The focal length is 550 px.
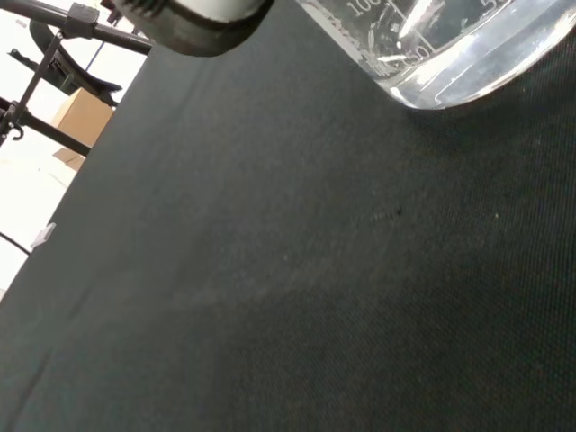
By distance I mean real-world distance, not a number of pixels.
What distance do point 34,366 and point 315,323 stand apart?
0.22 m

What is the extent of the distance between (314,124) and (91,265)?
0.603 feet

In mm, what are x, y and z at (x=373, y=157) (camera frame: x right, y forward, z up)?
(24, 159, 17)

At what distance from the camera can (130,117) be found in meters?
0.48

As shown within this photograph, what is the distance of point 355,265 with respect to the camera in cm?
13.9

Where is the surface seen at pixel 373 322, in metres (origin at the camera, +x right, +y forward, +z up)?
(0.019, 0.123, -0.024)

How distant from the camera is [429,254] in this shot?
0.398 ft

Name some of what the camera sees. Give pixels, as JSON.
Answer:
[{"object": "held beaker", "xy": [460, 55]}]

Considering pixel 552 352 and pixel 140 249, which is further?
pixel 140 249

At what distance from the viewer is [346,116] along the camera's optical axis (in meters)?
0.18

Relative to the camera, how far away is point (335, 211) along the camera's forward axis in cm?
15.9

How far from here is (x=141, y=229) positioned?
288 mm

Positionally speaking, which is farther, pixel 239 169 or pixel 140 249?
pixel 140 249

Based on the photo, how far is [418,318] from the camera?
0.374ft

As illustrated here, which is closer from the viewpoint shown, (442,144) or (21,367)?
(442,144)

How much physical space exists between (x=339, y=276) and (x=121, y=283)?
157 mm

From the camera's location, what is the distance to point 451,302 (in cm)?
11.0

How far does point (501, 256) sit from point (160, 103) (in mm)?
360
